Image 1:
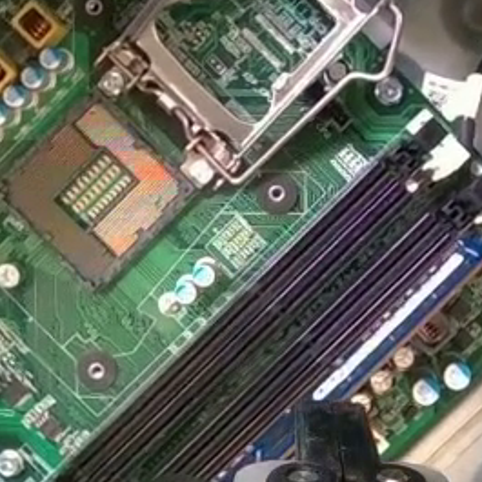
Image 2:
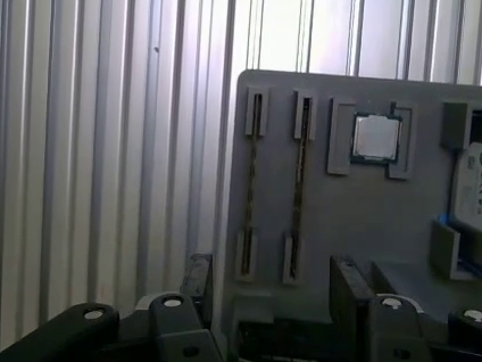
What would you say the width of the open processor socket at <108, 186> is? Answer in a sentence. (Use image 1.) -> A grasp on the open processor socket at <108, 186> requires a jaw opening of about 1.6 in.
